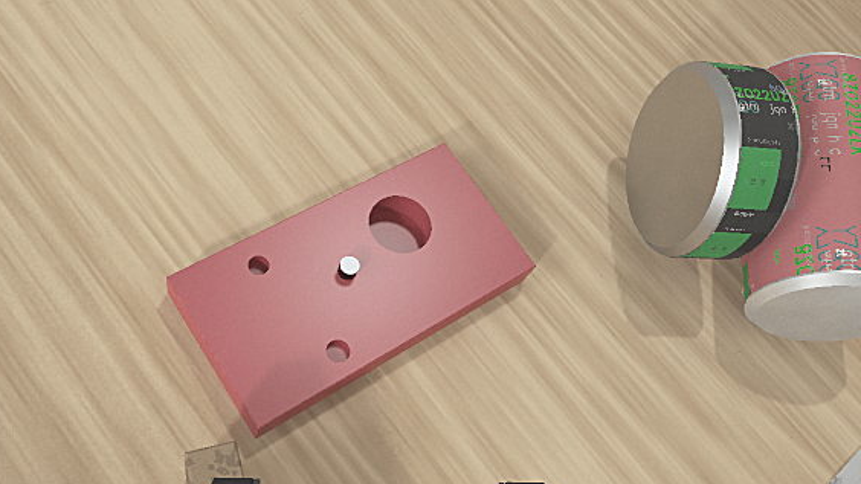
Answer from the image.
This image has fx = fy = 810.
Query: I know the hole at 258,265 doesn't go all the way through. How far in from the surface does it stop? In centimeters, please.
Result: 0.7
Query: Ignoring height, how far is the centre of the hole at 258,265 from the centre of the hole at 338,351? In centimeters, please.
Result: 4.8
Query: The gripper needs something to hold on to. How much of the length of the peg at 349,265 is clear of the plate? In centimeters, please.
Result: 0.6
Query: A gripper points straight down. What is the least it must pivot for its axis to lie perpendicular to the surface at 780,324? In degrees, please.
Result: 90
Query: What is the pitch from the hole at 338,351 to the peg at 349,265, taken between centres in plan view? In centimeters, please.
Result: 3.5
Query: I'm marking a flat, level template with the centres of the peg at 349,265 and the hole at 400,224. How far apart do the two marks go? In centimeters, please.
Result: 3.3
